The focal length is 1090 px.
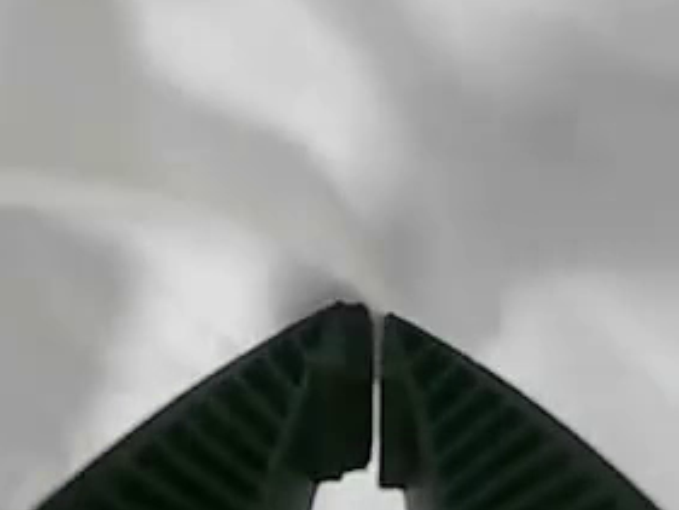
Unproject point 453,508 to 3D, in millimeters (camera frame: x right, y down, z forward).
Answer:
(10, 23, 100)

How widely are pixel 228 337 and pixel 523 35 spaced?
0.194 ft

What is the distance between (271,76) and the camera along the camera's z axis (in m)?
0.136

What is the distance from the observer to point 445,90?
133 millimetres

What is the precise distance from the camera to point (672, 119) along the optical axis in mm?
133

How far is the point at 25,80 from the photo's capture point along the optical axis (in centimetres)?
14.0

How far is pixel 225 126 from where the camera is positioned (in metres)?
0.140

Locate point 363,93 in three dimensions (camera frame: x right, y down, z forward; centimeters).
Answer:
(0.3, -2.0, 13.5)

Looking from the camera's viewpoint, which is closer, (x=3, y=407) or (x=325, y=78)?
(x=325, y=78)

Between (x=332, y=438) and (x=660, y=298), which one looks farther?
(x=660, y=298)

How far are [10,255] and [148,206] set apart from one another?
0.90 inches

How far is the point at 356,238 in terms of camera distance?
14.4 centimetres

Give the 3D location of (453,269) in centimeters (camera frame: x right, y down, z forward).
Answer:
(1.5, 0.2, 14.6)

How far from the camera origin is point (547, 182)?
5.48 inches

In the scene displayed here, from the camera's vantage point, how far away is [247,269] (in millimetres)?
148

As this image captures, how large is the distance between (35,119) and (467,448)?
0.235 ft

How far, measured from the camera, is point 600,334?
152 mm

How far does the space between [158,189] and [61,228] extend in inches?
0.61

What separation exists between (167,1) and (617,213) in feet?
0.207

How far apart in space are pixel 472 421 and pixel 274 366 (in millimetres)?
23

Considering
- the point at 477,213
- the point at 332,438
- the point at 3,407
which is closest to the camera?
the point at 332,438

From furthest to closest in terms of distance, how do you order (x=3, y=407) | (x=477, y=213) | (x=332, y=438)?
(x=3, y=407), (x=477, y=213), (x=332, y=438)
